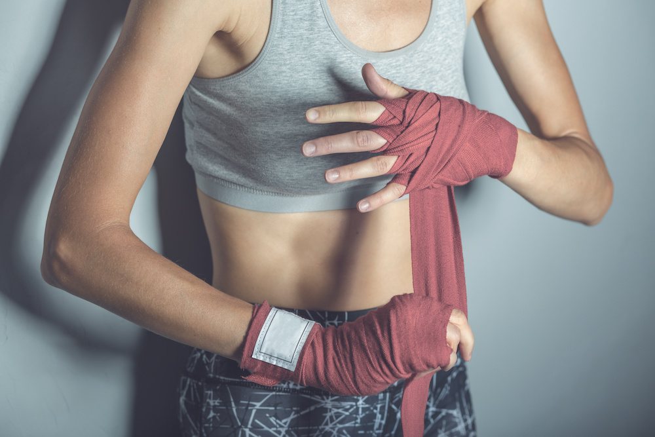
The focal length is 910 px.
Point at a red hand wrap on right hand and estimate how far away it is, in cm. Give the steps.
Position in the image: (362, 348)
Edge pixels: (244, 368), (445, 333)
Size in pixels = √((445 − 244)² + (368 − 333)²) = 204 px
Actual size ≈ 17.0 cm
Depth = focal length × actual size ÷ size in pixels = 910 × 17.0 ÷ 204 = 75.8 cm
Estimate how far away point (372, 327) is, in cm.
76.3
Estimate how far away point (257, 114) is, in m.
0.865
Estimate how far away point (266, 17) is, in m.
0.820
